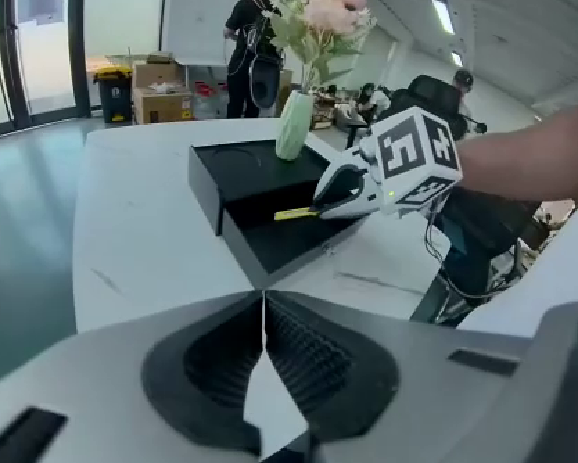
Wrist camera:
**tray visible? Yes or no?**
Yes.

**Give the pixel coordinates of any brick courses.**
The camera can't see the brick courses from here.

**Could you work out the distance between the person located at (251, 45) and the spot at pixel (298, 50)?**
166cm.

